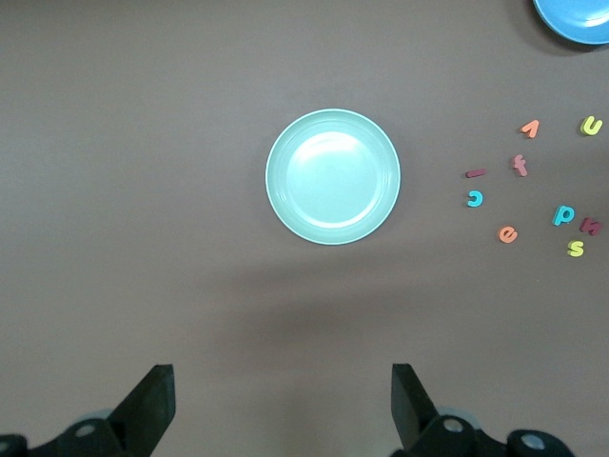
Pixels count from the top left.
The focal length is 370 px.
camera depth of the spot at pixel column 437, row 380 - 24.1 in
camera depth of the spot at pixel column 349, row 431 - 24.7 in
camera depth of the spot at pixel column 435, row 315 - 23.4 in
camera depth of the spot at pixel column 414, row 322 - 23.5 in
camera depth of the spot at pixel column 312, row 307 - 23.5 in
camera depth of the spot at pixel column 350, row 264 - 23.0 in
